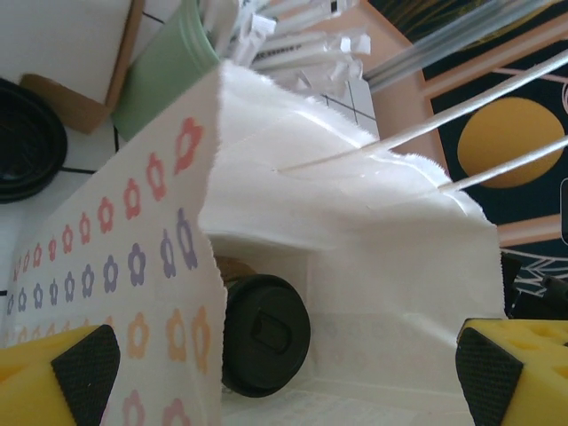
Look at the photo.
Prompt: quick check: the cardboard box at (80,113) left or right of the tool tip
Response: left

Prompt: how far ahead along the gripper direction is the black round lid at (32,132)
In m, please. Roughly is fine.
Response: 0.20 m

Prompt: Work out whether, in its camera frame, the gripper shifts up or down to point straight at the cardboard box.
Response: up

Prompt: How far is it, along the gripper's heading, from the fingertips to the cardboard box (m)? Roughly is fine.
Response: 0.23 m

